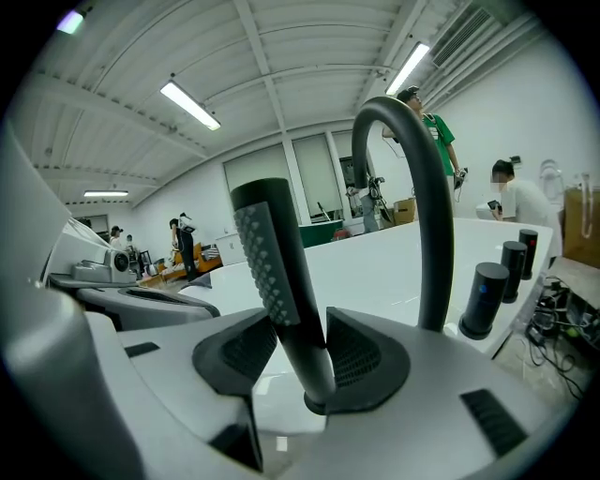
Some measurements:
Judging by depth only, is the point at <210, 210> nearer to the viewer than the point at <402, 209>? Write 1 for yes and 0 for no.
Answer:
0
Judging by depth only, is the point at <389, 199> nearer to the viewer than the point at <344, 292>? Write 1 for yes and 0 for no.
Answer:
0
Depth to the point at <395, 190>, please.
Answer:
Along the camera's viewing axis, the point at <395, 190> is 2.92 m out.
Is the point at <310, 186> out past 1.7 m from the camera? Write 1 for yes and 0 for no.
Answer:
1
